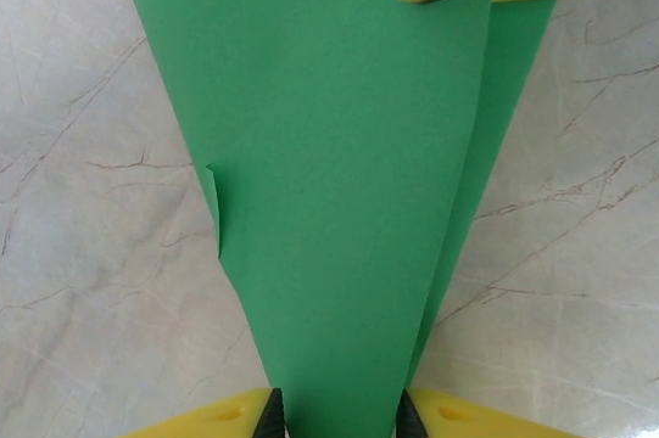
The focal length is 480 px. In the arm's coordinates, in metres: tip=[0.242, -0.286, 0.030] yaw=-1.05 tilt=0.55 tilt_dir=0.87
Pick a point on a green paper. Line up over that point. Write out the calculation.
Green paper: pixel (324, 94)
Where the gripper would land: (345, 403)
Offset right in the picture ≈ -0.003 m
Offset up in the picture ≈ 0.064 m
Picture right, in the arm's axes = (cos(yaw), sin(yaw)) = (cos(-1.05), sin(-1.05)) = (0.498, -0.867)
Picture up, in the arm's axes = (-sin(yaw), cos(yaw)) = (0.867, 0.498)
Move = offset right × picture right + offset up × picture up = -0.003 × (0.498, -0.867) + 0.064 × (0.867, 0.498) = (0.054, 0.034) m
Target = tip + move = (0.242, -0.286) + (0.054, 0.034) = (0.296, -0.252) m
Length of the move = √(0.054² + 0.034²) = 0.064 m
Lined up before moving (within 0.02 m)? 0.064 ≥ 0.02, so no
